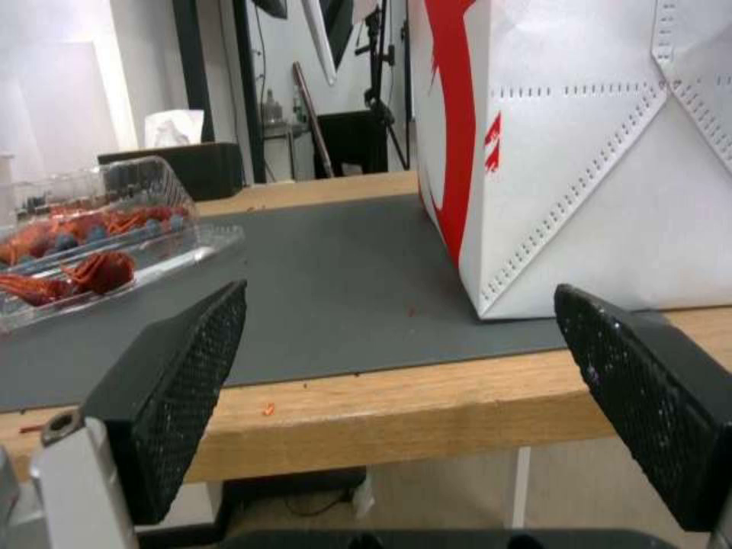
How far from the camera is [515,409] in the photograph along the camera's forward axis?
0.549 feet

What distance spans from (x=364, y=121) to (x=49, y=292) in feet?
7.695

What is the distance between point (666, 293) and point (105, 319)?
379 millimetres

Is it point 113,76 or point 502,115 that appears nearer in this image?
point 502,115

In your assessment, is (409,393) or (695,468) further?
(409,393)

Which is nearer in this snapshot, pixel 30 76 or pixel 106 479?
pixel 106 479

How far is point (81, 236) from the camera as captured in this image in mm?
401

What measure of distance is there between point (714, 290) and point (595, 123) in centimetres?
9.9

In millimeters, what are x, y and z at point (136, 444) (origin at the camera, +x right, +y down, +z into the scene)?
(-42, 24, 67)

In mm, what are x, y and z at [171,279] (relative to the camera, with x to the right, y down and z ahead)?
(-186, 3, 350)

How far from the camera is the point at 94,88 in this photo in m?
0.709

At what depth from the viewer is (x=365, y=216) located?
0.487m

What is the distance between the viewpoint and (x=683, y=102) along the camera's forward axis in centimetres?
18.1

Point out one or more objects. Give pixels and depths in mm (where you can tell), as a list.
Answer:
- mat (320,282): 304 mm
- clear tray (99,229)

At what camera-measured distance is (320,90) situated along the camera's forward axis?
2.662 m

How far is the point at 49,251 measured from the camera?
1.231ft

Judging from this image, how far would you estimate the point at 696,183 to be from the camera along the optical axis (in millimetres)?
188
